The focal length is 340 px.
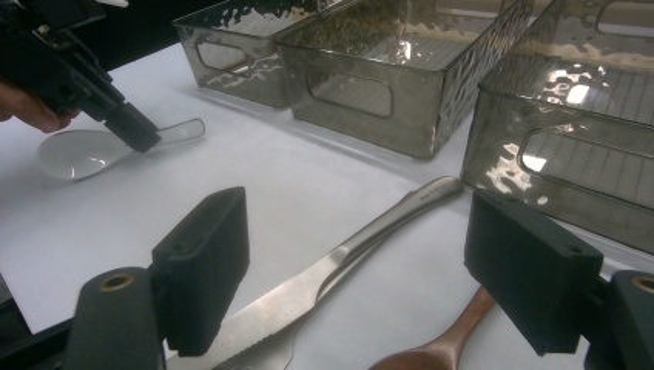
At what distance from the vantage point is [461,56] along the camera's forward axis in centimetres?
23.4

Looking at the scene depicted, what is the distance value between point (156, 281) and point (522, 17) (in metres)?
0.41

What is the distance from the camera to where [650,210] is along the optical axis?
0.568 feet

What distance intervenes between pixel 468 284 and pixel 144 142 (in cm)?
28.1

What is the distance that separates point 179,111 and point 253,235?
217 millimetres

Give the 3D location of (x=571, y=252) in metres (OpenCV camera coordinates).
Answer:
(0.048, 0.013, 0.065)

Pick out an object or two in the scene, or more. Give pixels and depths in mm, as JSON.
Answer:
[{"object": "wooden spoon", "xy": [440, 347], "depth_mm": 156}, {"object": "knife", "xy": [340, 267], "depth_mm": 204}, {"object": "white spoon", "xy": [85, 154], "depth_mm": 311}]

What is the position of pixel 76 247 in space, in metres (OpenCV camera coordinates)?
(-0.182, 0.045, 0.242)

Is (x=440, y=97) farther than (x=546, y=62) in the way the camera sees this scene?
No

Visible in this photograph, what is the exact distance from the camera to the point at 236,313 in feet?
0.62

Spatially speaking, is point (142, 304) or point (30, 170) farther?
point (30, 170)

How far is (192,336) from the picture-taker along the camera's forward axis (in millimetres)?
71

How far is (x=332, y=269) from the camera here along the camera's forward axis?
0.20 metres

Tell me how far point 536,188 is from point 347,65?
15.4cm

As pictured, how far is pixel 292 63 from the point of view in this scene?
29.2 centimetres

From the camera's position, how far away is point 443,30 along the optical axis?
448 mm

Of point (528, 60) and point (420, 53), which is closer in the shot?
point (528, 60)

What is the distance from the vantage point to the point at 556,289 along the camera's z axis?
2.62 inches
